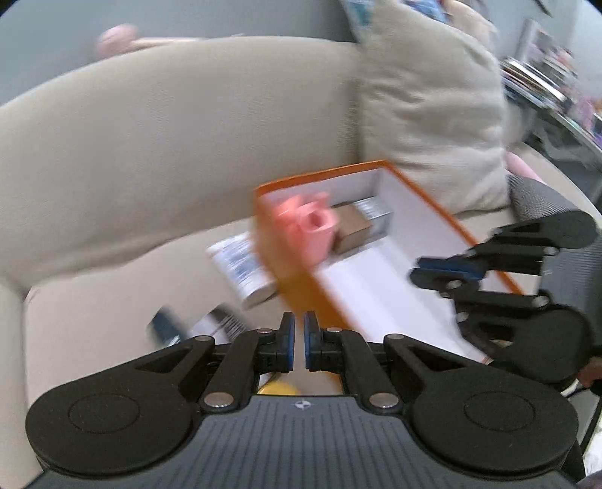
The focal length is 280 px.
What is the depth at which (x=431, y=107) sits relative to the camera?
1.253ft

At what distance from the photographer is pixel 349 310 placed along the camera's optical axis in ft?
1.140

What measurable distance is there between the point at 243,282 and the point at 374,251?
203mm

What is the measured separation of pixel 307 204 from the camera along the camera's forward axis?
344 mm

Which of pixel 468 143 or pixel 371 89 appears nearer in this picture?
pixel 371 89

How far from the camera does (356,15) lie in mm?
405

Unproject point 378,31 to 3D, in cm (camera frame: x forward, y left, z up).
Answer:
(32.7, -11.1, 33.5)

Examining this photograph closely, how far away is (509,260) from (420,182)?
312mm

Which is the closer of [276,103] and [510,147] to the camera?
[276,103]

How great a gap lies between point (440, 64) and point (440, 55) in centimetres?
1.6

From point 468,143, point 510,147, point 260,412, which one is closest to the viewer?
point 260,412

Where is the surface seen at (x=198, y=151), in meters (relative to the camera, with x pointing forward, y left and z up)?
(0.356, 0.151, 0.134)

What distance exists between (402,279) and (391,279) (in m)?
0.018

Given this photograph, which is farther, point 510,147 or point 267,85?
point 510,147

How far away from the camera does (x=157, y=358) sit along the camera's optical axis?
0.074m

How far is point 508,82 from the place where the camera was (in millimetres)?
673

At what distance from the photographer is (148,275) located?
0.346 metres

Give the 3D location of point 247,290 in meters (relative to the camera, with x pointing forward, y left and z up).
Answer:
(0.314, 0.068, -0.049)

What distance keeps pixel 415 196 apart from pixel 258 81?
0.278m

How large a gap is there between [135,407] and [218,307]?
26.7 centimetres

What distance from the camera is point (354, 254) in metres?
0.406

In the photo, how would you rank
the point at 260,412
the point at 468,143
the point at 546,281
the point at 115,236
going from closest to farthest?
the point at 260,412, the point at 546,281, the point at 115,236, the point at 468,143

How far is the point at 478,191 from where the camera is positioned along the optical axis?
0.480 meters
